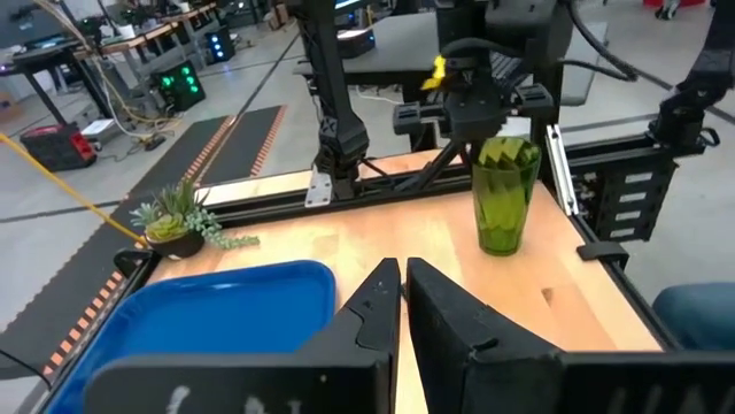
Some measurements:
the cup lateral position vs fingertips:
6.4 in to the right
